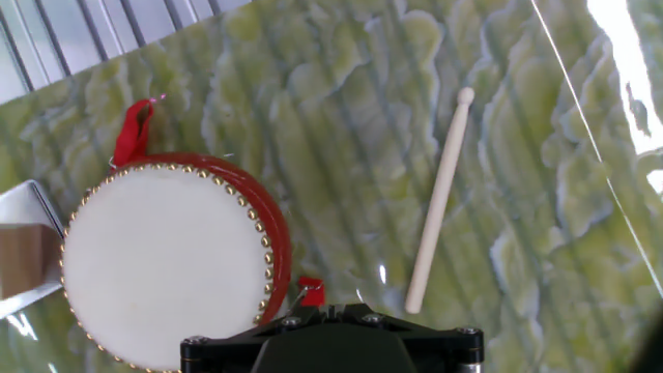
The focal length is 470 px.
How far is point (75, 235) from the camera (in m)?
0.359
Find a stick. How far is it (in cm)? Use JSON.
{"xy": [439, 201], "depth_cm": 45.6}
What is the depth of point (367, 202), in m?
0.468
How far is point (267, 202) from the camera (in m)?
0.402
